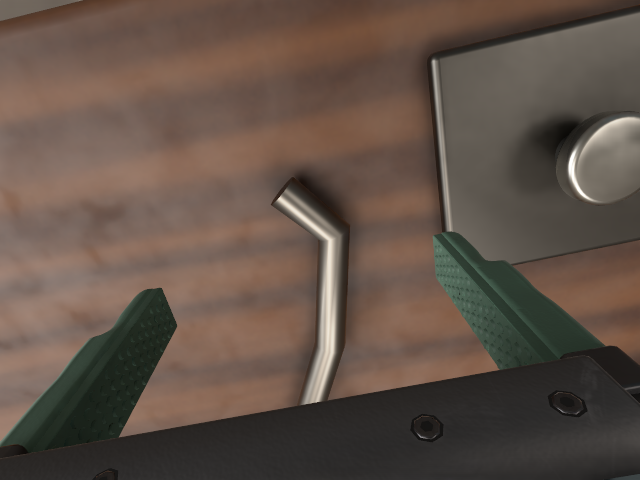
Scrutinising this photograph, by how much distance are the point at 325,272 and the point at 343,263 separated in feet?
0.045

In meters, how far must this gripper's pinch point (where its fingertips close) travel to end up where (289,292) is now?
0.130

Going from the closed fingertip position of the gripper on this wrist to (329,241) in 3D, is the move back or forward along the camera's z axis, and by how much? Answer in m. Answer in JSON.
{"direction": "forward", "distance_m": 0.088}

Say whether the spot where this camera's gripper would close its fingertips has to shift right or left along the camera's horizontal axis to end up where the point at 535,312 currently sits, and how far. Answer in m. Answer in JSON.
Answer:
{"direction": "right", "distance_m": 0.062}

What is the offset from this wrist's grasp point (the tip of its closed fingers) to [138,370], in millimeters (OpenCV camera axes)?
(-52, 26, -29)

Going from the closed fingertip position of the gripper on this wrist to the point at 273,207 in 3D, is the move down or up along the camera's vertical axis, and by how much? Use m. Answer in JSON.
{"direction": "up", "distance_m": 0.040}

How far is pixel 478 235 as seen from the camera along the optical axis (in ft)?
0.822

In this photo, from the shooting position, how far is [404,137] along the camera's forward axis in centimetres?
23.8

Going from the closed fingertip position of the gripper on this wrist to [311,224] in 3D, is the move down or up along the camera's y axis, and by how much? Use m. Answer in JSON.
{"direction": "up", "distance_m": 0.027}

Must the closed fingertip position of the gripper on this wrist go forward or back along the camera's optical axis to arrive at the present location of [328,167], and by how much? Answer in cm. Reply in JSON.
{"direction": "forward", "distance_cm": 9.2}

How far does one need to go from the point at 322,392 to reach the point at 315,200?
15.5 cm

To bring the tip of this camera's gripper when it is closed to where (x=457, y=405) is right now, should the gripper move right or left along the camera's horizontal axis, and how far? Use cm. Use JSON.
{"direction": "right", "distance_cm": 3.0}

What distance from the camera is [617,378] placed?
69mm

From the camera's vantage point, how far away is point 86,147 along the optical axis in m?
0.234

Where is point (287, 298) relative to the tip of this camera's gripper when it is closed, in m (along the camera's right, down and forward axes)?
(-0.017, 0.028, 0.129)

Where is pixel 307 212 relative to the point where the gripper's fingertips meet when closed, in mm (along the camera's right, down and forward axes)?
(0, -35, 80)

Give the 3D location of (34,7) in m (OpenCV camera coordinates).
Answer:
(-0.716, -0.583, 0.918)

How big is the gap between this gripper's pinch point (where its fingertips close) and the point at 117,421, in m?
0.077

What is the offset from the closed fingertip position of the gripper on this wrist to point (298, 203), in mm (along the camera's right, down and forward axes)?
(-5, -40, 77)
